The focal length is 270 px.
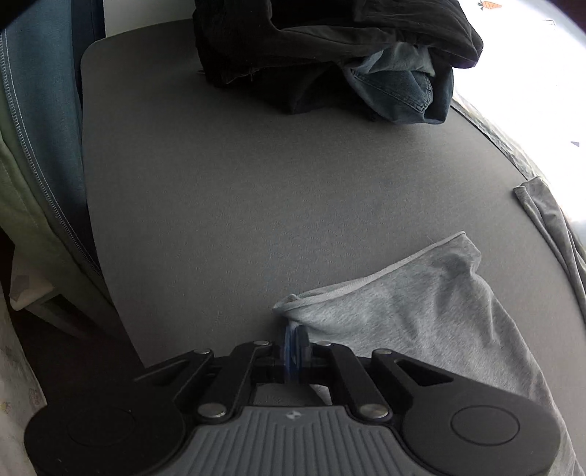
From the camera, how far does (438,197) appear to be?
0.31 meters

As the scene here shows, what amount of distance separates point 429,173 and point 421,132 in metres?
0.12

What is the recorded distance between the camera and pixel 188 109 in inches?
12.61

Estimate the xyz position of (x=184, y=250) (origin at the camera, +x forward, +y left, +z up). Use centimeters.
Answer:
(21.3, 9.0, 1.2)

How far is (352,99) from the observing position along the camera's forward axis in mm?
351

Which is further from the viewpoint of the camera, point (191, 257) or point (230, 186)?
point (230, 186)

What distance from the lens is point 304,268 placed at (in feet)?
0.73

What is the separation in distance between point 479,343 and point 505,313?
59mm

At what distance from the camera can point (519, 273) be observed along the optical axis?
0.883 feet

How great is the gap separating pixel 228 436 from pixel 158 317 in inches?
6.18

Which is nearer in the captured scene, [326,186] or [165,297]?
[165,297]

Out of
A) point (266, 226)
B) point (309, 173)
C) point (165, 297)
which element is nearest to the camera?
point (165, 297)

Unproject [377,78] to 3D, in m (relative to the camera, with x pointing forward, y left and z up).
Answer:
(0.293, -0.117, 0.255)

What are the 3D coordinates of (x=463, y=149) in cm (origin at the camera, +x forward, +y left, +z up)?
(40.3, -32.5, 21.8)

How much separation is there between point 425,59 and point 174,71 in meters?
0.44

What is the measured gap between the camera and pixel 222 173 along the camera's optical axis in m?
0.26

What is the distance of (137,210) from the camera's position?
22.5 centimetres

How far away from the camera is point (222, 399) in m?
0.06

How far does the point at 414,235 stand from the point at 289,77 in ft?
0.85

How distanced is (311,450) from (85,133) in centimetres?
44.9

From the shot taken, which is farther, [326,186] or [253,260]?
[326,186]

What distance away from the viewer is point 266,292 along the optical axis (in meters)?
0.21

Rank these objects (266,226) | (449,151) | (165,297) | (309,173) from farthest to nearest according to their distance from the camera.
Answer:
1. (449,151)
2. (309,173)
3. (266,226)
4. (165,297)
